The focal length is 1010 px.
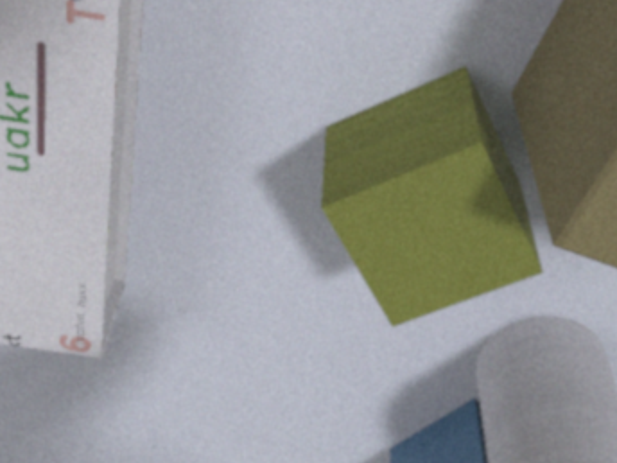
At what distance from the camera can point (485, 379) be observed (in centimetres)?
21.2

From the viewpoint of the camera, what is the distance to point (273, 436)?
238mm

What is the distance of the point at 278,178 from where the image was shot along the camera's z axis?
0.198 meters

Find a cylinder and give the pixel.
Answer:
[558,444]

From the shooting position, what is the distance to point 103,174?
170mm

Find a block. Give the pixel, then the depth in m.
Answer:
(427, 200), 0.166 m

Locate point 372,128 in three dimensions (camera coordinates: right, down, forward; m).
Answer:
(0.011, -0.018, 0.181)

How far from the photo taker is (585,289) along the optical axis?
21.0cm

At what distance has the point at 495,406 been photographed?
0.202 m

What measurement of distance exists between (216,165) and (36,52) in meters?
0.048

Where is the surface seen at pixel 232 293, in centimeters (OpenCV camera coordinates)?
(-1.6, 1.3, 21.4)

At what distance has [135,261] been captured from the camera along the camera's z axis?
0.691 ft

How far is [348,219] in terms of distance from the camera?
6.64 inches
